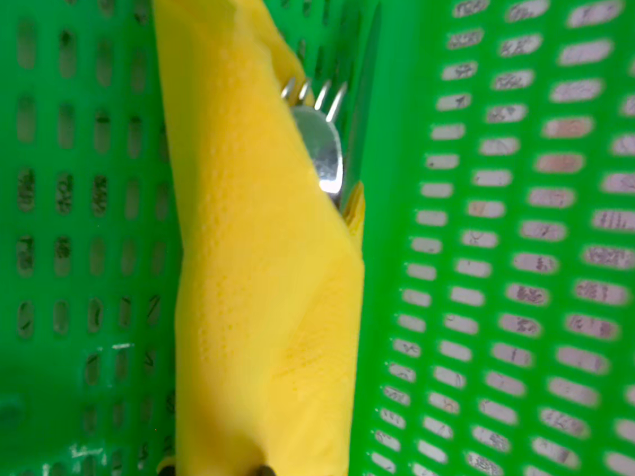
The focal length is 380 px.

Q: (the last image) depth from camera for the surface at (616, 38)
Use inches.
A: approx. 4 inches
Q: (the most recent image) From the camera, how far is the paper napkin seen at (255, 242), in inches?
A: approx. 3 inches
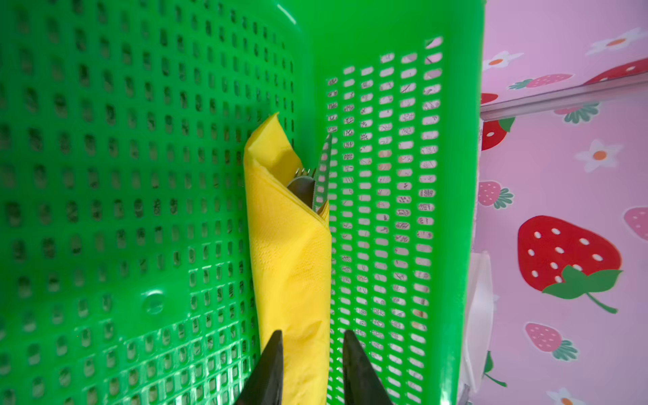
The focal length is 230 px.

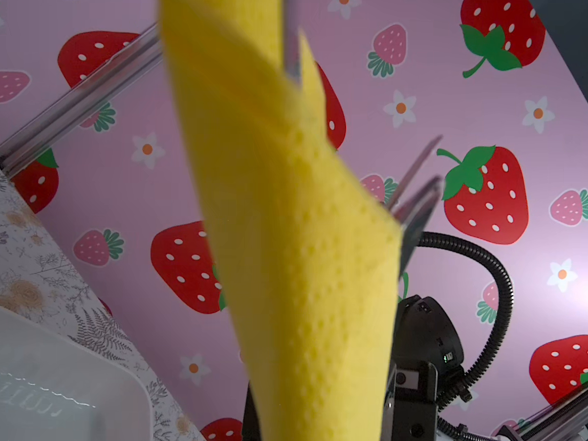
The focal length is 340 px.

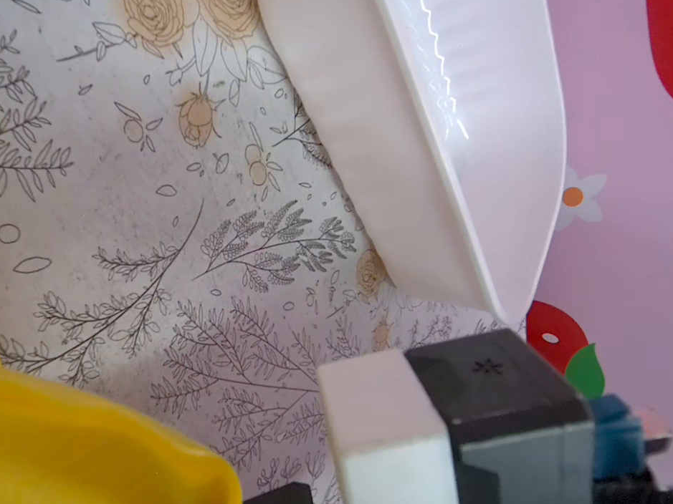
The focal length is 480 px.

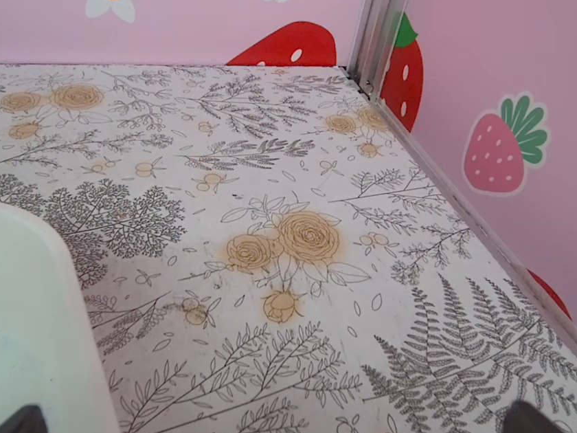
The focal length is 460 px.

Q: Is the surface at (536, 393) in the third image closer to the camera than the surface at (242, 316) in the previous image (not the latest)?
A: no
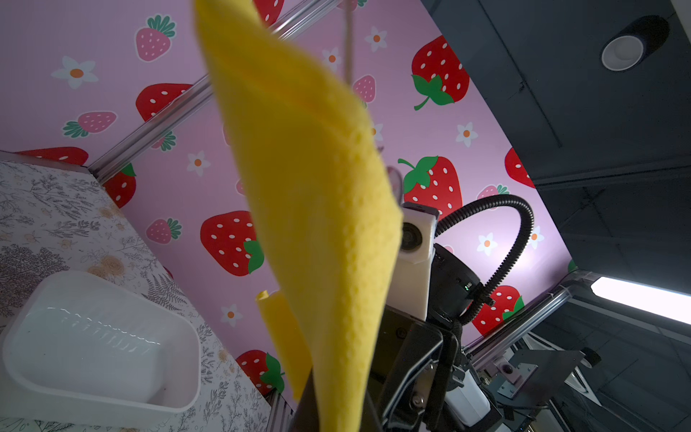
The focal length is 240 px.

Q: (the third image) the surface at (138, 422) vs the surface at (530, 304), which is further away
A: the surface at (530, 304)
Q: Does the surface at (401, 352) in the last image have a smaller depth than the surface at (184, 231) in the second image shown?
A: no
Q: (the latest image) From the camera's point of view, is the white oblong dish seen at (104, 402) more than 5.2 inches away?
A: yes
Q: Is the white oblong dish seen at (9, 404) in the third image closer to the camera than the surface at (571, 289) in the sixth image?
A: yes
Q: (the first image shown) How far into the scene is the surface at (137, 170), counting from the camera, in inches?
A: approx. 3 inches
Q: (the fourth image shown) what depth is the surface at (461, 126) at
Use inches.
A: approx. 15 inches
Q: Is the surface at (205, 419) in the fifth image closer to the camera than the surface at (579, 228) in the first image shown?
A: no
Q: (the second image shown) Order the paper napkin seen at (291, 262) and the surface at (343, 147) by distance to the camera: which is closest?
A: the paper napkin seen at (291, 262)
